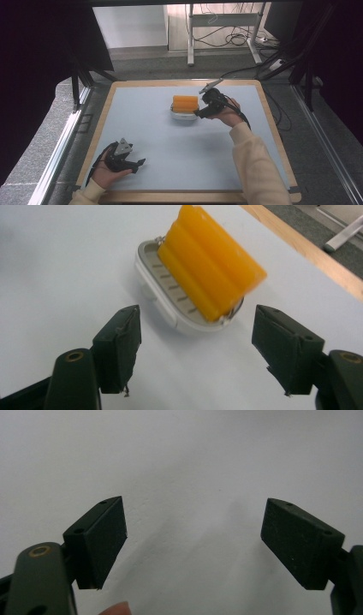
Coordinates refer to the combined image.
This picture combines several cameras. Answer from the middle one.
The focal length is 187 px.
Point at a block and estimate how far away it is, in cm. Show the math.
Position in the image: (210, 269)
Edge pixels: (180, 283), (230, 235)
Size in pixels = sqrt((230 - 180)^2 + (283 - 235)^2) = 69 px
Actual size ≈ 7.1 cm
Distance = focal length * actual size / size in pixels = 187 * 7.1 / 69 = 19.2 cm
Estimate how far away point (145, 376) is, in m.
0.202
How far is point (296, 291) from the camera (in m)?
0.258
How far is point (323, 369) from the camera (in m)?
0.064
